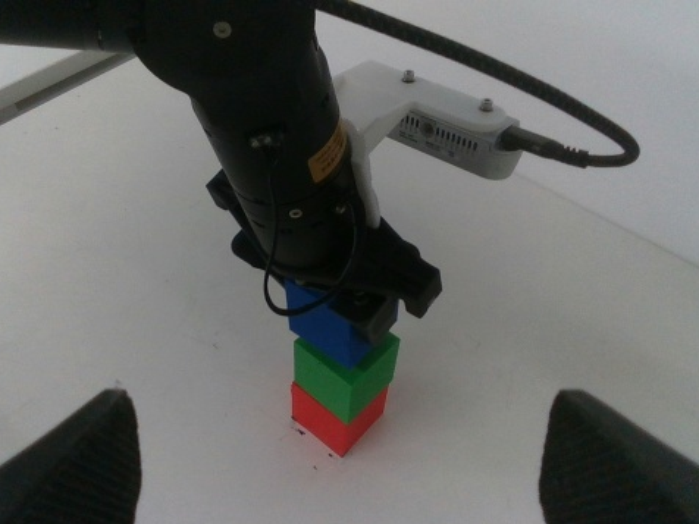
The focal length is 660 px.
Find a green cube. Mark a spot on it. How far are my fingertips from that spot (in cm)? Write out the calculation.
Where the fingertips would meet: at (342, 439), depth ≈ 11.9 cm
Green cube: at (345, 388), depth ≈ 41.3 cm
Ahead = object depth - fingertip depth = 41.3 - 11.9 = 29.4 cm
Right of the fingertips ≈ 1.8 cm
Down from the fingertips ≈ 4.7 cm
Distance = √(ahead² + right² + down²) = √(29.4² + 1.8² + 4.7²) = 29.8 cm
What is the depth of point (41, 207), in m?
0.632
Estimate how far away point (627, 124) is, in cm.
57.4
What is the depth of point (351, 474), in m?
0.472
